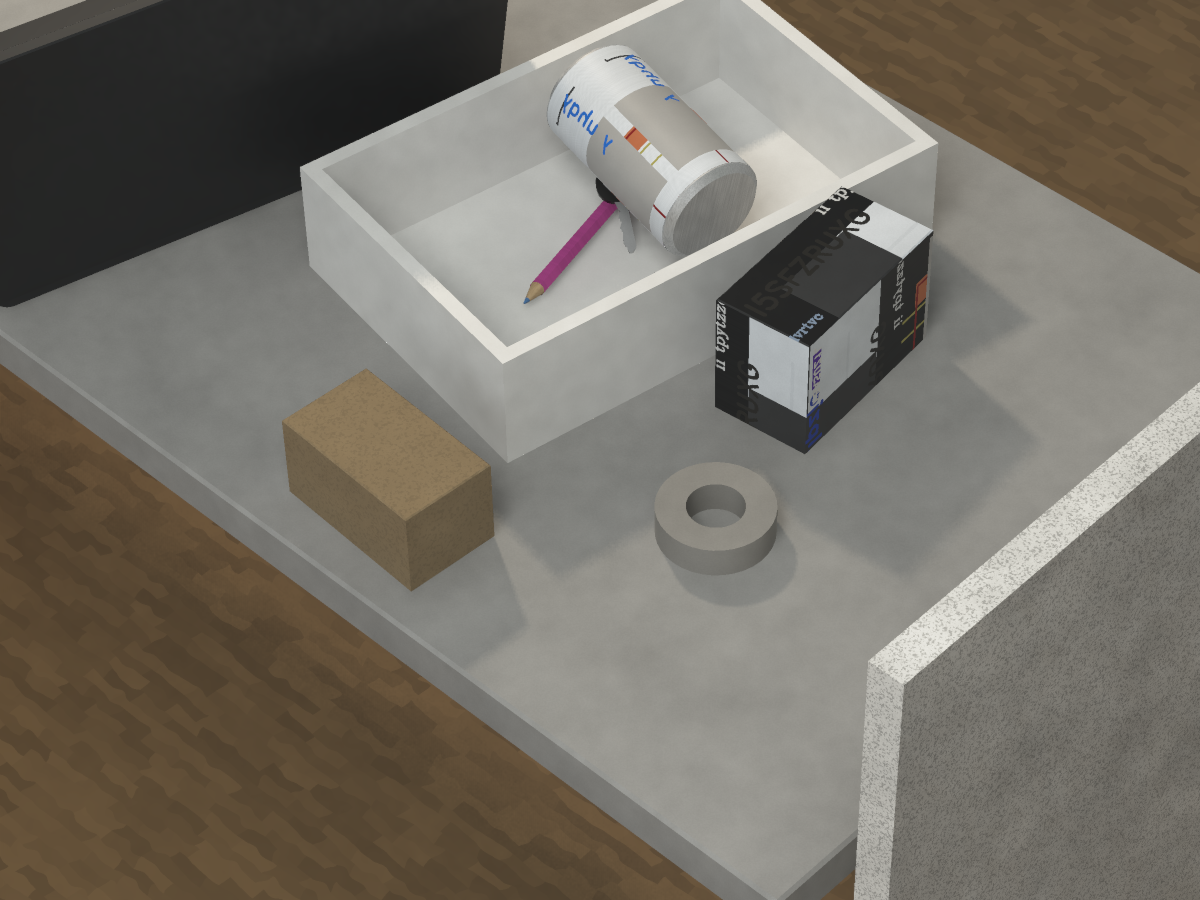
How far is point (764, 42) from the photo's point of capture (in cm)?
204.6

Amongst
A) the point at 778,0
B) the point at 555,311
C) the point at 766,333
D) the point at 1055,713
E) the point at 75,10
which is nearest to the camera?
the point at 1055,713

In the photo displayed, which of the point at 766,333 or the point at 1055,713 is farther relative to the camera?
the point at 766,333

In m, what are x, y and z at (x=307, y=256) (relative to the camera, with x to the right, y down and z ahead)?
(-0.170, -0.112, 2.005)

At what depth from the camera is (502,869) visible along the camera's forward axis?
286.7 cm

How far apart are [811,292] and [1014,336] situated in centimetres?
15.3

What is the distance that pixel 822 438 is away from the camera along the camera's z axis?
1893mm

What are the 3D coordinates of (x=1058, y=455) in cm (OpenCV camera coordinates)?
(25.0, 0.3, 188.2)

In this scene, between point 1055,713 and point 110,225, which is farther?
point 110,225

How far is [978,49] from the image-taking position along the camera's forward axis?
3618 millimetres

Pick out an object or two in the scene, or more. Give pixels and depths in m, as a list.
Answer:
- laptop (201, 113): 1.934 m

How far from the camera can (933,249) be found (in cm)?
200.1

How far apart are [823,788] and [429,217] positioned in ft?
1.570

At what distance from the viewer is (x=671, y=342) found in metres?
1.910

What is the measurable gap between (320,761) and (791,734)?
1258 millimetres

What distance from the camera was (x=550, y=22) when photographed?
7.070 ft

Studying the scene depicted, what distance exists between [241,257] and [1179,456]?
0.654m

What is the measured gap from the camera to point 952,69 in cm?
359.6
